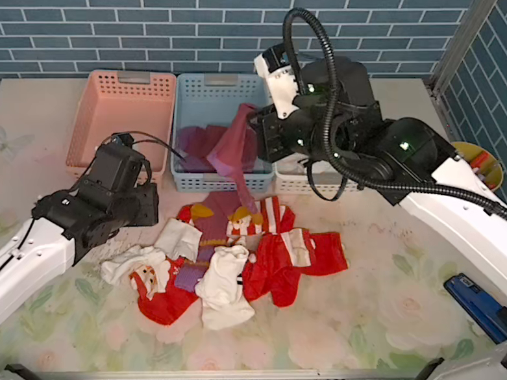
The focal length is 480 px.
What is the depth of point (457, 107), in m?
1.205
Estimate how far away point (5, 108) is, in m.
1.192
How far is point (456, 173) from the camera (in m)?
0.474
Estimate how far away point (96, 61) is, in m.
1.222
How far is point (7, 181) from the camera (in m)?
1.077
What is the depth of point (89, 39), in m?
1.166
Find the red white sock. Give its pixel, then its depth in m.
(278, 263), 0.894 m
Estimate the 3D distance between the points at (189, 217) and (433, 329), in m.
0.486
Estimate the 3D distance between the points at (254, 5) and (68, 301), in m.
0.730
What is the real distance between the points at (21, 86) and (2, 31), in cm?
16.1
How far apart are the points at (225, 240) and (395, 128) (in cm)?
49.7
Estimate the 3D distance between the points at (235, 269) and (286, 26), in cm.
48.6
